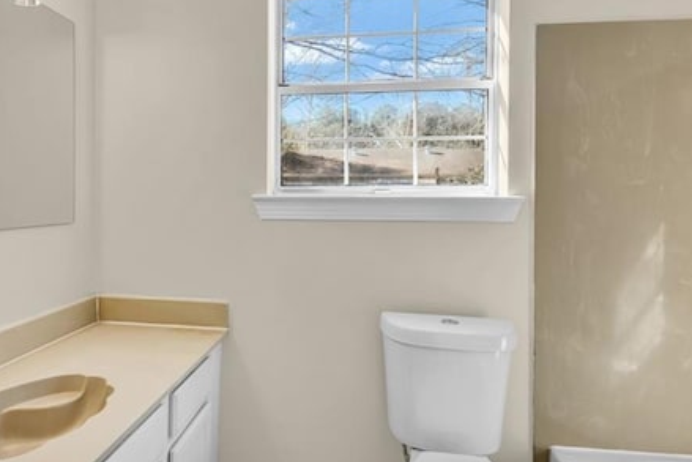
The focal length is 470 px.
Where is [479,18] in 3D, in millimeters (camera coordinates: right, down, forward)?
(520, -838, 1859)

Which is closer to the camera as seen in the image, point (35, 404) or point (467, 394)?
point (35, 404)

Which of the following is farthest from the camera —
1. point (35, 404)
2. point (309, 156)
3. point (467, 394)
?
point (309, 156)

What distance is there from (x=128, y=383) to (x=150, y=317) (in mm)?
581

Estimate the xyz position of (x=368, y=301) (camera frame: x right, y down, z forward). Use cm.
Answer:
(8, 26, 182)

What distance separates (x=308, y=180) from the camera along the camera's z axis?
1927mm

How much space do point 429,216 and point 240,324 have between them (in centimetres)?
83

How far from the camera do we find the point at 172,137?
5.88ft

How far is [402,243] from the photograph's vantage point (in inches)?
70.6

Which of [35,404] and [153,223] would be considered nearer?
[35,404]

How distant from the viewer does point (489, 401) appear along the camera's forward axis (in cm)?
164

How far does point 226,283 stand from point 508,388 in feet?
3.65

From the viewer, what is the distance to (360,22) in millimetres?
1881

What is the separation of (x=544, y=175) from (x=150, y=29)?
160cm

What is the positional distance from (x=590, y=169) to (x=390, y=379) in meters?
1.02

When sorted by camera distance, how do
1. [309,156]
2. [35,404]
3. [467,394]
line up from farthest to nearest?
1. [309,156]
2. [467,394]
3. [35,404]

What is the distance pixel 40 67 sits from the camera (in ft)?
4.84

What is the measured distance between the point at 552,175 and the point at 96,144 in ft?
5.74

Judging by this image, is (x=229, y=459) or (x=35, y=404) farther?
(x=229, y=459)

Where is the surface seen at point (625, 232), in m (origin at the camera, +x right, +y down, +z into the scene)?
(0.97, 0.00, 1.78)

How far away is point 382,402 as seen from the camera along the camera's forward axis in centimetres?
185

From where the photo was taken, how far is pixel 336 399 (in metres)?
1.86

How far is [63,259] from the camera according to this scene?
1662mm
